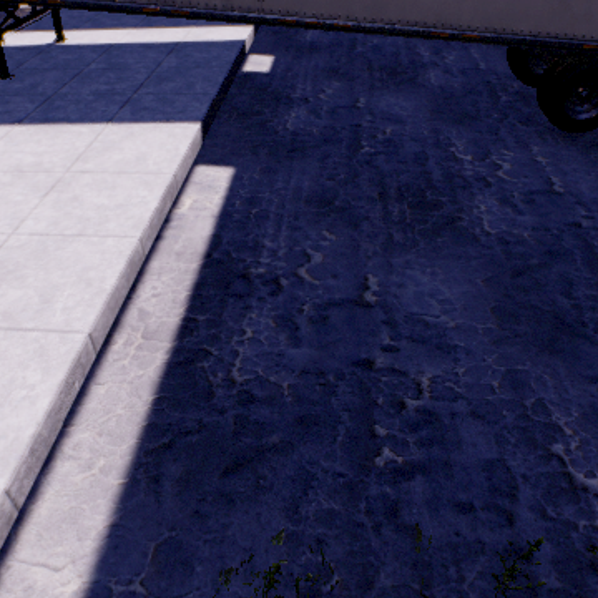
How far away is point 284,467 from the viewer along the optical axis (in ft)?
12.1

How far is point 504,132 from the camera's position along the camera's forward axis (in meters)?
8.31

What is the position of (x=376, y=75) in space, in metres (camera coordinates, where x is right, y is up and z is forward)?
(1.45, 4.28, 10.10)

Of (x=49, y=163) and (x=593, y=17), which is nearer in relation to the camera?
(x=49, y=163)

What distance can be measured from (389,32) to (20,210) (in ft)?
18.0

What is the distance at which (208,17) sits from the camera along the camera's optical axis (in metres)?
7.46

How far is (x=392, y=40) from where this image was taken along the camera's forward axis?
39.4 feet

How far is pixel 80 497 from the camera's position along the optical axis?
3437 millimetres

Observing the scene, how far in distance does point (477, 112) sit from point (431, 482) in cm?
711

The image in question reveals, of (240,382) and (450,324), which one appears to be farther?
(450,324)

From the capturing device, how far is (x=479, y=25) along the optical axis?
7365 mm

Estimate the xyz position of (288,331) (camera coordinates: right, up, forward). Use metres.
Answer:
(-0.11, -0.28, 4.71)

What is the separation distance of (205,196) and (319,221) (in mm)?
1454

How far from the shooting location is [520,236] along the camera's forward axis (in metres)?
6.07

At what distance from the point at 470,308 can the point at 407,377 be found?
45.7 inches

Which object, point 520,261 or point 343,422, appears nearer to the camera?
point 343,422

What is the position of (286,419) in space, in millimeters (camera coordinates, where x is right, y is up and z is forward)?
(-103, -895, 4001)

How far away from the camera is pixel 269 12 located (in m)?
7.40

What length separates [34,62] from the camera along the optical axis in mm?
9082

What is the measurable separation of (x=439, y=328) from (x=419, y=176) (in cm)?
290

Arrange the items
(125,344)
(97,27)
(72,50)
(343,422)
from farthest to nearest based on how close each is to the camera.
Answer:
(97,27) → (72,50) → (125,344) → (343,422)

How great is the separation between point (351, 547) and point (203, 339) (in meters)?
2.06

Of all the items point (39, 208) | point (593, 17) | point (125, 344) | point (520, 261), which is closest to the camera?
point (125, 344)
